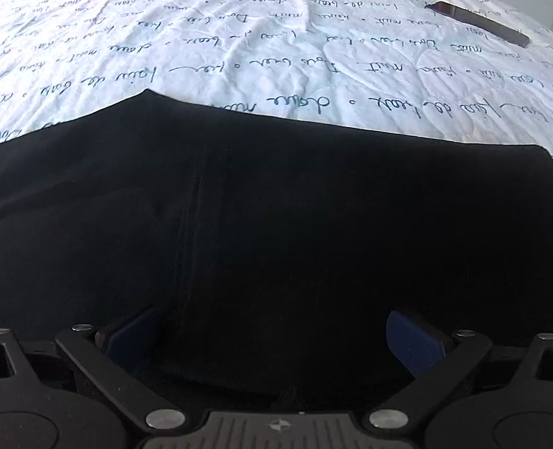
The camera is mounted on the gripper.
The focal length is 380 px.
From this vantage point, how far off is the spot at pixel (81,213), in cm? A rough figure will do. Maybe 18 cm.
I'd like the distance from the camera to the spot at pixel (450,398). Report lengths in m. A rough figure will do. About 0.07 m from the camera.
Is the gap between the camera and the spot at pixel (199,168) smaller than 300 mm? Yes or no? Yes
